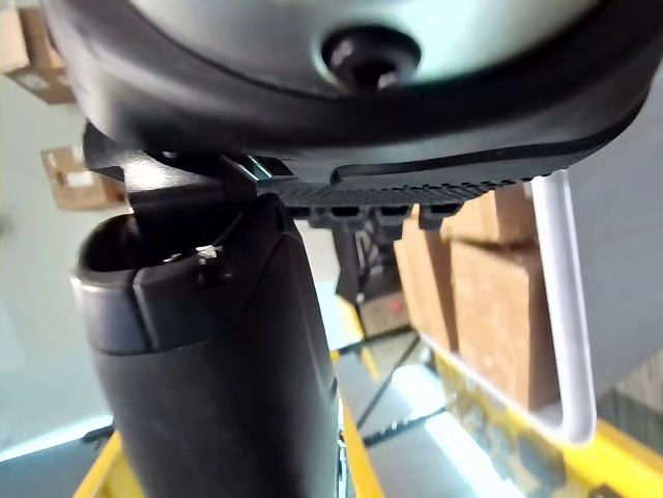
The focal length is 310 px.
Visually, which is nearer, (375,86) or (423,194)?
(375,86)

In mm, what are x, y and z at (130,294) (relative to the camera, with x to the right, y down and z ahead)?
(-32, 6, 48)

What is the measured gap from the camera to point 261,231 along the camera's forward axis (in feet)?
0.21

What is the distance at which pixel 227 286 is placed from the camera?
5.3 centimetres

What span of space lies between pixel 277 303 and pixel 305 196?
1.48 inches

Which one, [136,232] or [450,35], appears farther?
[136,232]

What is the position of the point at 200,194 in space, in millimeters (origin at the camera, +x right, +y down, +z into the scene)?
(-26, -11, 60)

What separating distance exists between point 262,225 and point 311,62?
0.102 ft

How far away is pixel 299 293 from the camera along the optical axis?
0.08m

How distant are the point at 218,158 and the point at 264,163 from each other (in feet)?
0.04

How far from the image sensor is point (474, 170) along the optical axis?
0.07 metres

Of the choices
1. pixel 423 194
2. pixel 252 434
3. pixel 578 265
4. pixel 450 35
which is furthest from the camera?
pixel 578 265

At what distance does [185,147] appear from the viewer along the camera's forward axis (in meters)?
0.06

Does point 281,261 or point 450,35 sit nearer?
point 450,35

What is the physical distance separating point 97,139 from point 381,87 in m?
0.06

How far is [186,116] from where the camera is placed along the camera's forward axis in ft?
0.16

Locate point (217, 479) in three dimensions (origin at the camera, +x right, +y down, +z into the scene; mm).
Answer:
(-24, 44, 61)

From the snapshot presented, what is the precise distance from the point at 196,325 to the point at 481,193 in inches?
3.10

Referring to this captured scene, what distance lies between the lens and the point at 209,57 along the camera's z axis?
1.71 inches

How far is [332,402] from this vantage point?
0.09m

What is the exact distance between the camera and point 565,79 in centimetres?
4.6

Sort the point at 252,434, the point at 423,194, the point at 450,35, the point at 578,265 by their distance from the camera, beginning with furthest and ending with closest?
the point at 578,265
the point at 423,194
the point at 252,434
the point at 450,35

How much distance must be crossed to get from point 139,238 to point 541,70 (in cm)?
7.5
